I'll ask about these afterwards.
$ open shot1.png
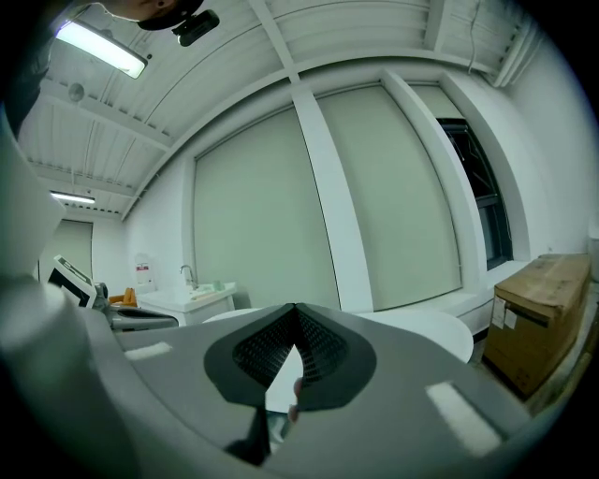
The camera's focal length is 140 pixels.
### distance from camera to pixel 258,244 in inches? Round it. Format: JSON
{"value_in": 47}

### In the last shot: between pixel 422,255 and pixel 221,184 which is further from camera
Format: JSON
{"value": "pixel 221,184"}

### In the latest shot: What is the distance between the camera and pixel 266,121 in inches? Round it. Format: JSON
{"value_in": 50}

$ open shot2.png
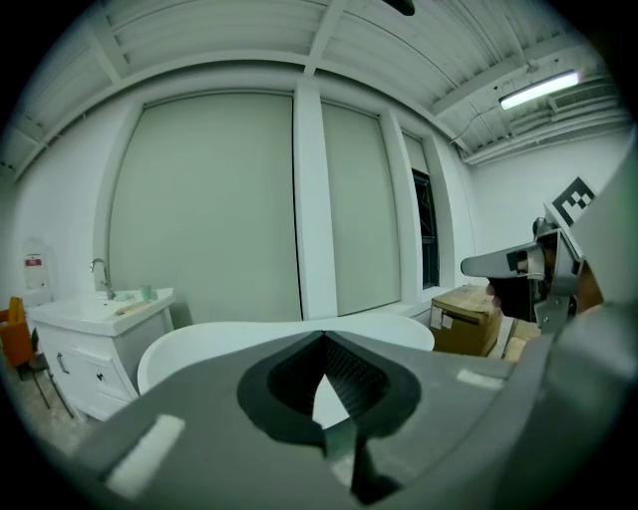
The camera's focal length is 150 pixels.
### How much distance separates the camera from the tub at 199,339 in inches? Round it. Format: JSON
{"value_in": 21}

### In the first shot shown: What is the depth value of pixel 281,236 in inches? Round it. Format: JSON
{"value_in": 45}

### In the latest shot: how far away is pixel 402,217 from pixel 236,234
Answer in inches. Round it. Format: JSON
{"value_in": 55}

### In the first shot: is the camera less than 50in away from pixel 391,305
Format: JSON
{"value": true}

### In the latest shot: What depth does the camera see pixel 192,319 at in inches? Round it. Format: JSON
{"value_in": 31}

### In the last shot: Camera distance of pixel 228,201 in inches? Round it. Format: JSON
{"value_in": 34}

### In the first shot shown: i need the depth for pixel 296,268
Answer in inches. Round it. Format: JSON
{"value_in": 42}

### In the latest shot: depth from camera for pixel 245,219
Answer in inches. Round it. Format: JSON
{"value_in": 36}

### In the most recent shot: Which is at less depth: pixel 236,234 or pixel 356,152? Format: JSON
{"value": "pixel 236,234"}

